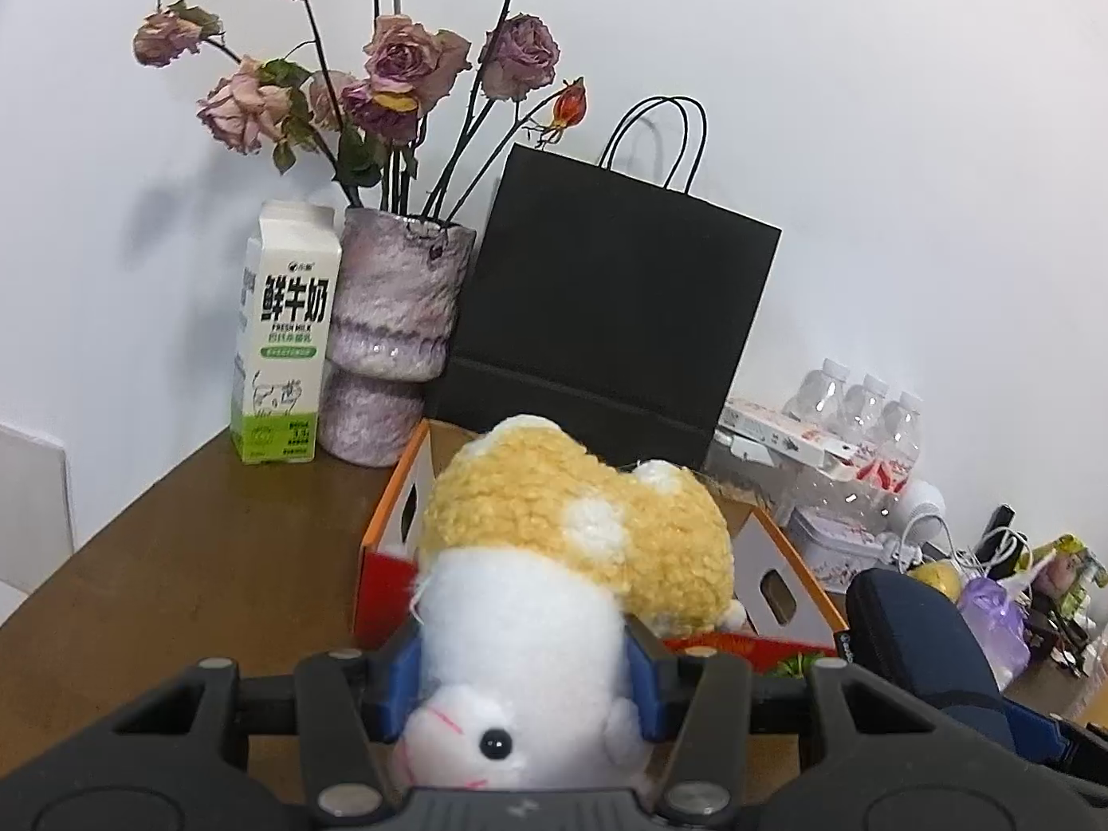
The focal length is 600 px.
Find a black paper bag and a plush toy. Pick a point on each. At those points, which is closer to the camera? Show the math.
Black paper bag: at (610, 296), depth ≈ 49.9 cm
Plush toy: at (540, 545), depth ≈ 13.7 cm
Compare the depths: 13.7 < 49.9
Closer: plush toy
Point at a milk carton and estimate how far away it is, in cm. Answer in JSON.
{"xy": [292, 256], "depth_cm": 44.1}
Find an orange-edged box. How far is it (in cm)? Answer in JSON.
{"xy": [788, 609], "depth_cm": 43.8}
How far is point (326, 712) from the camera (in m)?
0.08
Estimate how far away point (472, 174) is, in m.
0.55
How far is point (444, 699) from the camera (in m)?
0.11
